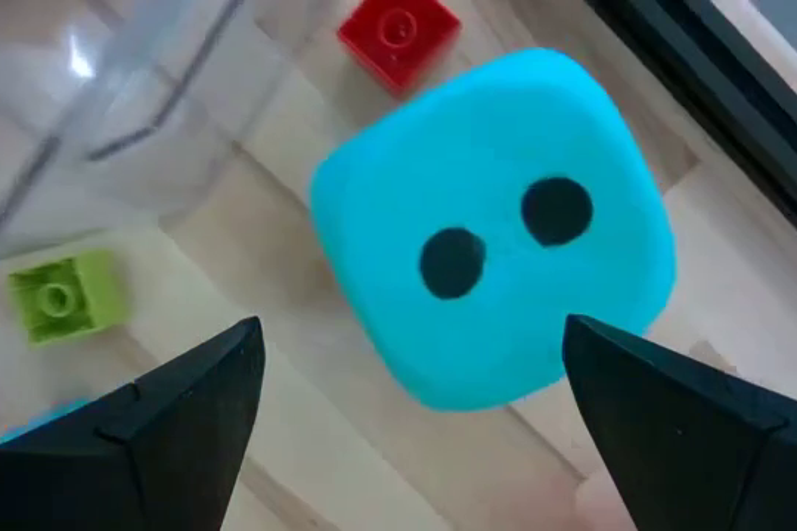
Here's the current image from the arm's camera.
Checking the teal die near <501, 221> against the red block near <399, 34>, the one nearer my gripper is the teal die.
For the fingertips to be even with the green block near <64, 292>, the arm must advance 8 cm.
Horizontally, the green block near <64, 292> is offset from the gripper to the left.
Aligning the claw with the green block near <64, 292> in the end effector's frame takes 14 cm left and 2 cm down.
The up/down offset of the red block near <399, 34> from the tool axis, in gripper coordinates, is 7 cm up.
